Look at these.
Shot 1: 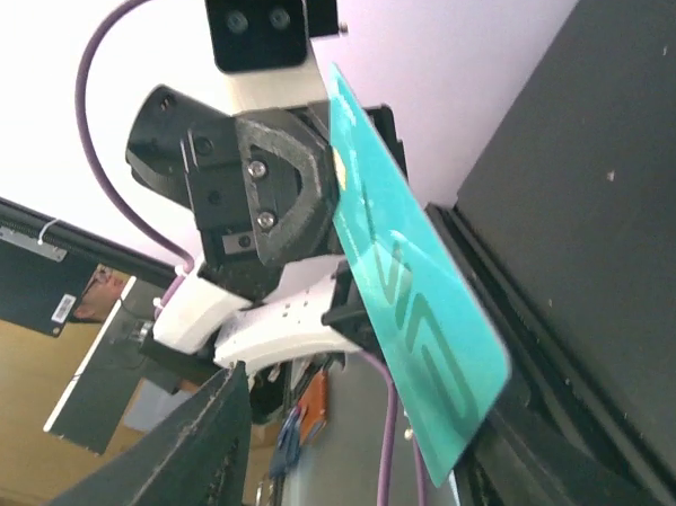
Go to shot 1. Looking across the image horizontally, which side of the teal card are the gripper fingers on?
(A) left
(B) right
A
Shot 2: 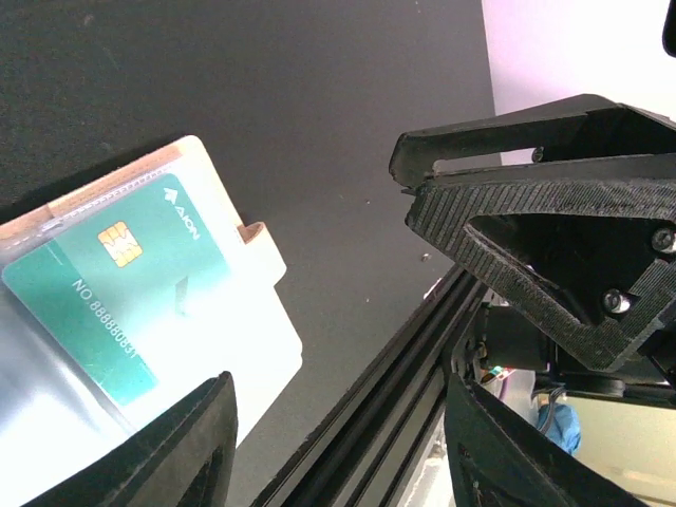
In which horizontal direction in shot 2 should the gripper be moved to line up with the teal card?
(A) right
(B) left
B
